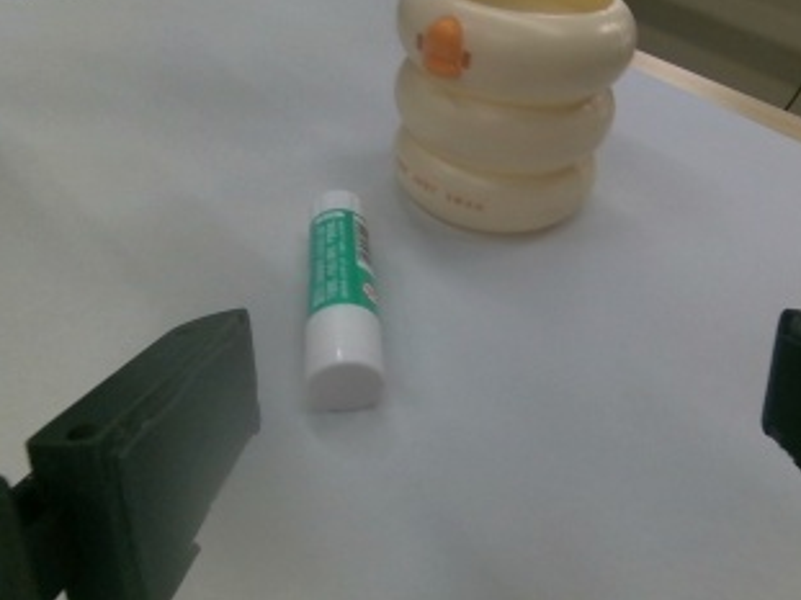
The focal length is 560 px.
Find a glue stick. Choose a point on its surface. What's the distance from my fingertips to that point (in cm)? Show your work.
Where the fingertips would meet: at (504, 325), depth ≈ 11.2 cm
Glue stick: at (346, 372), depth ≈ 17.6 cm
Ahead = object depth - fingertip depth = 17.6 - 11.2 = 6.4 cm
Right of the fingertips ≈ -4.4 cm
Down from the fingertips ≈ 1.8 cm
Total distance = √(ahead² + right² + down²) = √(6.4² + (-4.4)² + 1.8²) = 8.0 cm
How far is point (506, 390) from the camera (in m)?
0.202
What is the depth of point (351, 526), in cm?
16.2
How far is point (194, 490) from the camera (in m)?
0.071
